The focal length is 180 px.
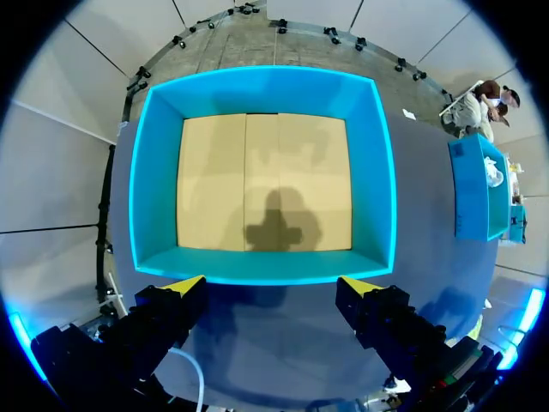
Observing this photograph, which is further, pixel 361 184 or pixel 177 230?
pixel 177 230

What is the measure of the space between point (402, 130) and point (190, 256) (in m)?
0.56

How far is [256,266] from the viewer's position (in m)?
0.25

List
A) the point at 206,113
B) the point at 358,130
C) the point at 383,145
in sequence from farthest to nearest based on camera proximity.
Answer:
the point at 206,113 > the point at 358,130 > the point at 383,145

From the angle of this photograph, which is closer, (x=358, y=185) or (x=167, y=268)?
(x=167, y=268)

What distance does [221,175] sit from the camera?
33.9 centimetres

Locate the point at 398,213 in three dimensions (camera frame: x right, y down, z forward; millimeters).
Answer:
(288, 7, 345)

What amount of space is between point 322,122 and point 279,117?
0.303ft

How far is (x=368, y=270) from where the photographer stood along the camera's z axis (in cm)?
20.9

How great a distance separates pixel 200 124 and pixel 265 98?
0.501 feet

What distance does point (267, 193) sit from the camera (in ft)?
1.11

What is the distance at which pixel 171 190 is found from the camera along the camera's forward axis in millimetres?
318

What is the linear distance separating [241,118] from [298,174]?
0.17 metres

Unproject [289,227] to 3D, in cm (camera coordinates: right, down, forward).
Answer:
(3.1, 3.3, 34.0)

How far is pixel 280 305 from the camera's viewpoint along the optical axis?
344 mm

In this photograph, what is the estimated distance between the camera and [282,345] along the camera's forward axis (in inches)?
13.55

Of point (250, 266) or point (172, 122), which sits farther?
point (172, 122)

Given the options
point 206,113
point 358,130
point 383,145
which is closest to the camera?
point 383,145

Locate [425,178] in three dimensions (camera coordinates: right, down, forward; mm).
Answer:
(402, -85, 346)

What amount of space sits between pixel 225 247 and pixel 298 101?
31.2 cm

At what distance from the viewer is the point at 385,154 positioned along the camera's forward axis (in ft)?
0.69

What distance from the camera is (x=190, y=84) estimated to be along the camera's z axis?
221 millimetres

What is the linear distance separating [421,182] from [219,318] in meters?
0.59
